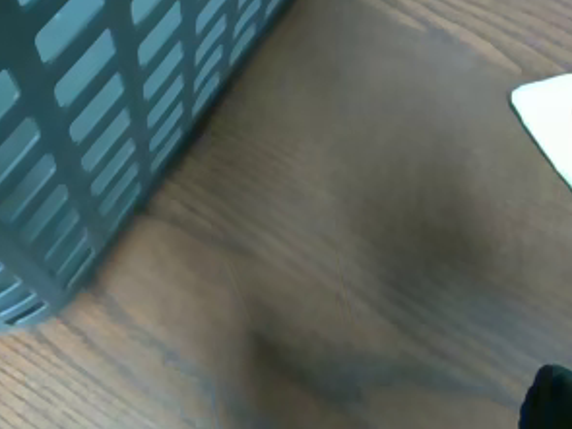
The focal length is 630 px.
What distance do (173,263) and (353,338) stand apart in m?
0.098

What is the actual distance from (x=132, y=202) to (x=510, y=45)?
24.9 cm

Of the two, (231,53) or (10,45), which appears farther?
(231,53)

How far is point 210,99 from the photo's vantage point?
1.076 feet

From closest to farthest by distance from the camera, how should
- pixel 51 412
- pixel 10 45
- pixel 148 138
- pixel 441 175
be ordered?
pixel 10 45 → pixel 148 138 → pixel 51 412 → pixel 441 175

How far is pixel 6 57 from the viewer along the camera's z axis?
143mm

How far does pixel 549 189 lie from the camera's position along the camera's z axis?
1.166ft

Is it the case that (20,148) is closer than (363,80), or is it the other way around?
(20,148)

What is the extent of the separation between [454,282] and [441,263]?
1.2 centimetres

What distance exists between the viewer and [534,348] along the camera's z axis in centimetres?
32.2

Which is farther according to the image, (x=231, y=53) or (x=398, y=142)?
(x=398, y=142)

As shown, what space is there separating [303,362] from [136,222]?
11.3 centimetres

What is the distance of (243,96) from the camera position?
0.369 meters

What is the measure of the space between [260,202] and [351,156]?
58 millimetres

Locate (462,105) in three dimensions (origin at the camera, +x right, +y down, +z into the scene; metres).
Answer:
(0.101, -0.063, 0.374)

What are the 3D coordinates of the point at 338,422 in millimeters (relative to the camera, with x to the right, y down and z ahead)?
(23, 96, 303)

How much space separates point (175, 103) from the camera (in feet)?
0.895

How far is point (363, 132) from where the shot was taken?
0.363 m

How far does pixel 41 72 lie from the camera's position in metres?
0.160

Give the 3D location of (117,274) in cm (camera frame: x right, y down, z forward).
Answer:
(-8.8, 3.1, 32.2)

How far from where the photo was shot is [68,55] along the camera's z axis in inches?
6.57

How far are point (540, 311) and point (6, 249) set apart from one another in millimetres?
254

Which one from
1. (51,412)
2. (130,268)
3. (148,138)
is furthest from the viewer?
(130,268)
